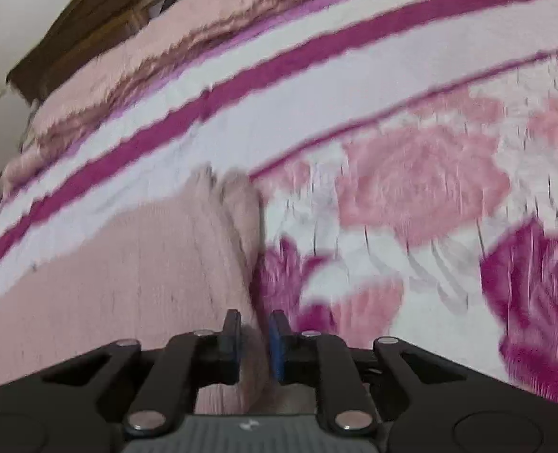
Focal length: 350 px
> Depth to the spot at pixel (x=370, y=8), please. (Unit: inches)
23.9 inches, roughly.
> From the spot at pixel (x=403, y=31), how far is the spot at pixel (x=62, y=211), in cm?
Straight line: 59.2 centimeters.
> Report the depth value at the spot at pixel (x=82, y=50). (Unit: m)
Estimated at 1.652 meters.
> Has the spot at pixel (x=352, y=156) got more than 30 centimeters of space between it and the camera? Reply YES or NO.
NO
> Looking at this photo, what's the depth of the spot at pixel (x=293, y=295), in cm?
19.2 centimeters from the camera.
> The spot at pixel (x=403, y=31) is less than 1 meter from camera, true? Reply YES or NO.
YES
